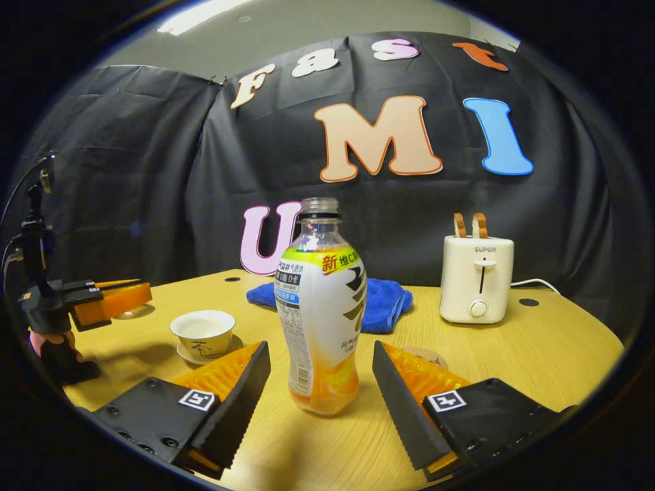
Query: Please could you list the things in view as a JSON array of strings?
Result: ["bottle", "white cup", "blue cloth", "white toaster", "bread slices", "wooden table", "black curtain", "colorful letters", "gripper jaws", "robotic device on the left"]
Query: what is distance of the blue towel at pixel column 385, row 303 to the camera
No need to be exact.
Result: ~42 centimetres
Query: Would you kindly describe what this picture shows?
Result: A gripper's two jaws reach toward a bottle on a wooden table, with a cup, a blue cloth and a toaster nearby and colorful letters on a black curtain behind.
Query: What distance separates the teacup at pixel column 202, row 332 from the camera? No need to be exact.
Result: ~23 centimetres
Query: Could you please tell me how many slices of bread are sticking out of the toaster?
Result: Two slices
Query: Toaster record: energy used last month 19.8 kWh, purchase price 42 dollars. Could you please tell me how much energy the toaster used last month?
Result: The toaster used 19.8 kWh of energy last month.
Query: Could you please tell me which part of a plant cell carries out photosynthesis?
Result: Photosynthesis takes place in the chloroplasts.
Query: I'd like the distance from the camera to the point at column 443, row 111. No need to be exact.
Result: ~50 centimetres
